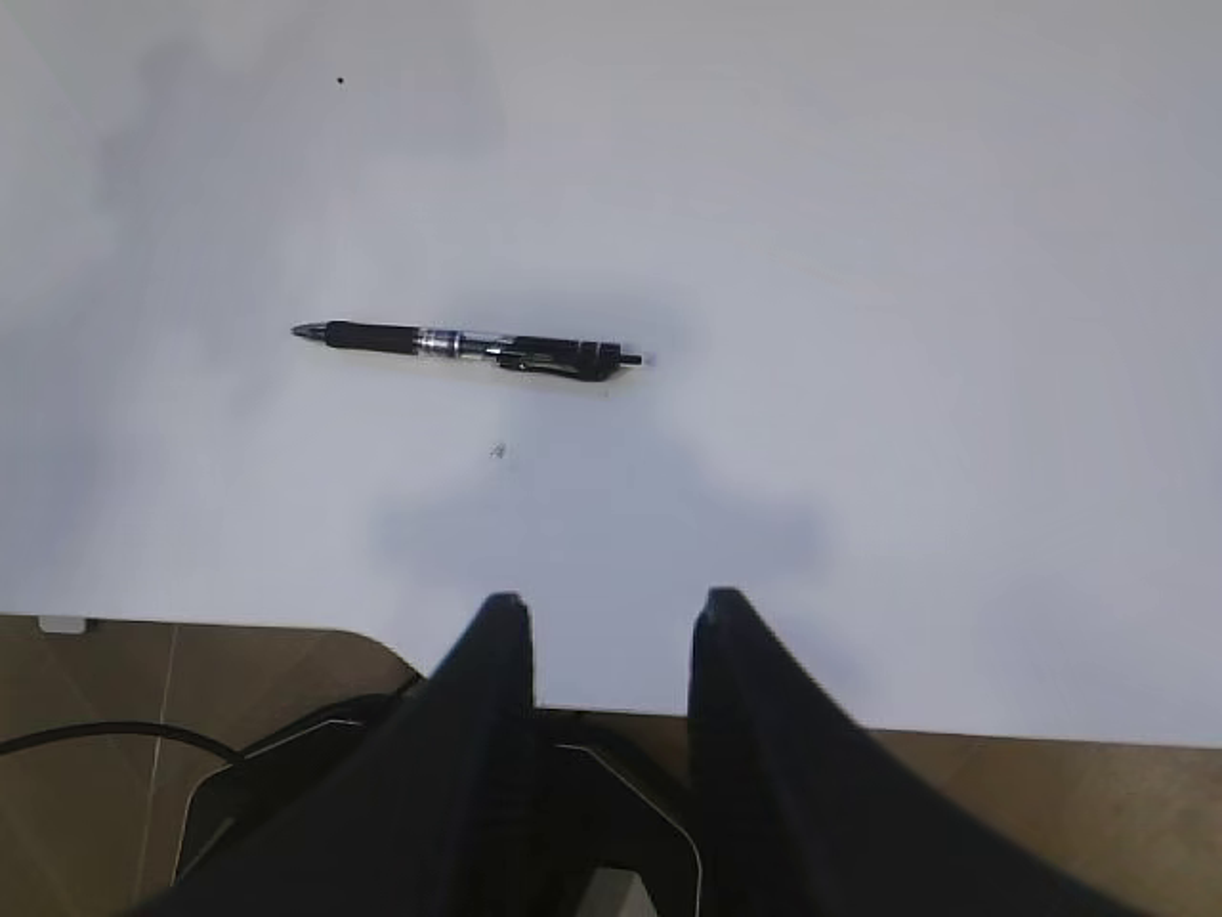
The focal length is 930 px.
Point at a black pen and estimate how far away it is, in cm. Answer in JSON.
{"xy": [587, 362], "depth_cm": 37.2}
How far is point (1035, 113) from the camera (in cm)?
38.1
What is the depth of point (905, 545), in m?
0.35
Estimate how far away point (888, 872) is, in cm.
6.3
